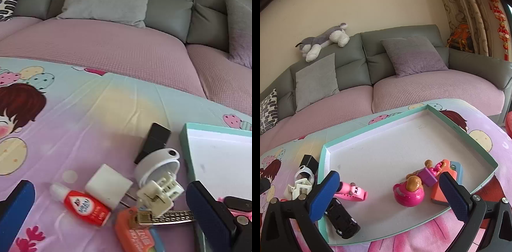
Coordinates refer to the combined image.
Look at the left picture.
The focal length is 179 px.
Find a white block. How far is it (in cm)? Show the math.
Position in the image: (108, 188)
Edges: (92, 176), (123, 197)
Apparent size = sqrt((123 - 92)**2 + (197 - 176)**2) = 37 px
Physical size ~ 4.2 cm
Depth = focal length * physical size / apparent size = 179 * 4.2 / 37 = 20.3 cm
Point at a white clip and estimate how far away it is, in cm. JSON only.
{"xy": [159, 192], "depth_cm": 16.5}
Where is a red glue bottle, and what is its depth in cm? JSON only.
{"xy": [87, 207], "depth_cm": 18.1}
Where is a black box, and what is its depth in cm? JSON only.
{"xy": [152, 142], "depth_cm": 22.6}
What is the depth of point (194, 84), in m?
0.450
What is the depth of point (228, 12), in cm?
59.9
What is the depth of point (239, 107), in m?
0.418
